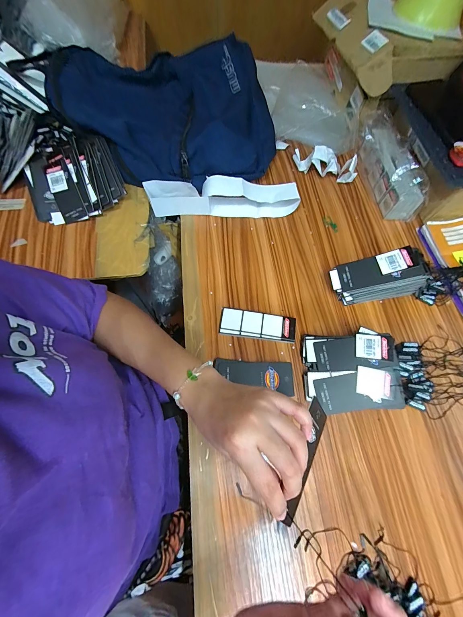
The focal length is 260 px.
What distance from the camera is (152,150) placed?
49.4 centimetres

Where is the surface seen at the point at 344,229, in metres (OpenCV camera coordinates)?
(0.225, -0.159, 0.517)

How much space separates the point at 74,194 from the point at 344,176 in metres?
0.534

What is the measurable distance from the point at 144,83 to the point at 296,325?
0.616 metres

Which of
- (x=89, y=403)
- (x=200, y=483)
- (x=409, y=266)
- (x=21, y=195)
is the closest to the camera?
(x=89, y=403)

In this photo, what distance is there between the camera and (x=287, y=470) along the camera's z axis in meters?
0.195

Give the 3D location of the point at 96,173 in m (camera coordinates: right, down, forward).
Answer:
(-0.249, -0.248, 0.476)

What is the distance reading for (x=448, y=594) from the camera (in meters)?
0.306

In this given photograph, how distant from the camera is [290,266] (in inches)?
18.57

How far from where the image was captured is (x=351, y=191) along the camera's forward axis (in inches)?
21.71

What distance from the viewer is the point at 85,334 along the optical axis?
0.988 feet

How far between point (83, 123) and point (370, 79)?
548mm

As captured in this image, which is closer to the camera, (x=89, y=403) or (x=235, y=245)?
(x=89, y=403)

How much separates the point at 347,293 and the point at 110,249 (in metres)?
0.417

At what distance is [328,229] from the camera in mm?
508

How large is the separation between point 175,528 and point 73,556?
25.7 centimetres

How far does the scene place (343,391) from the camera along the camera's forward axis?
365 millimetres

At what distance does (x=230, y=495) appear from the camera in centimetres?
33.4

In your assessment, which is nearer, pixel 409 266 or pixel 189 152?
pixel 409 266

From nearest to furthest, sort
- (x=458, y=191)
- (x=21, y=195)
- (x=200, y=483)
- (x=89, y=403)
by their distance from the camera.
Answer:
(x=89, y=403) < (x=200, y=483) < (x=458, y=191) < (x=21, y=195)

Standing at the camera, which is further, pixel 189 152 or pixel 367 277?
pixel 189 152

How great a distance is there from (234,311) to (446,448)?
36.4cm

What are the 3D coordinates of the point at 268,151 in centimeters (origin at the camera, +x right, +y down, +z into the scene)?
(7.8, -33.1, 54.4)
